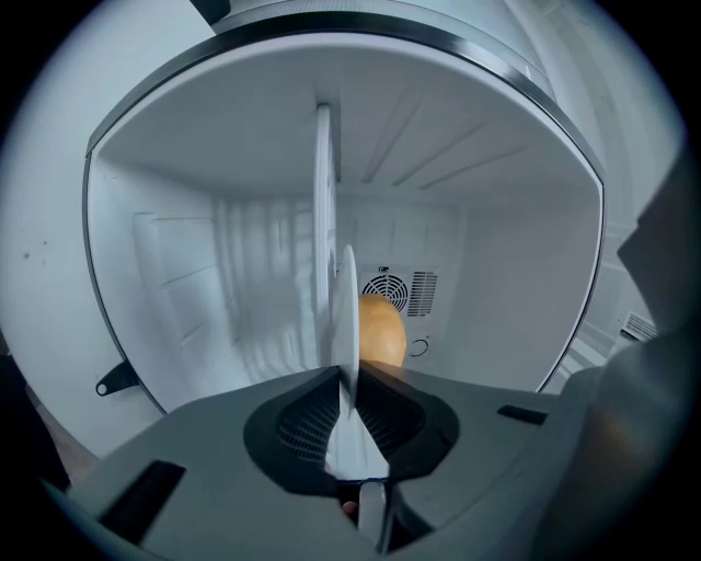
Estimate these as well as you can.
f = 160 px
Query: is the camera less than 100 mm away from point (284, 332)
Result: Nope.
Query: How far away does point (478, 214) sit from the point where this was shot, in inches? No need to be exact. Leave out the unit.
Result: 8
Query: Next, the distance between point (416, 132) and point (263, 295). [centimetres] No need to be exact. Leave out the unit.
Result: 29
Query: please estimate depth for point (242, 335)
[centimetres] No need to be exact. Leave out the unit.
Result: 26
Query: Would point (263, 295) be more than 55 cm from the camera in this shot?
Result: Nope.
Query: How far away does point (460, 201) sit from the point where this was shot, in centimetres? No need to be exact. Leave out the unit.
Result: 22
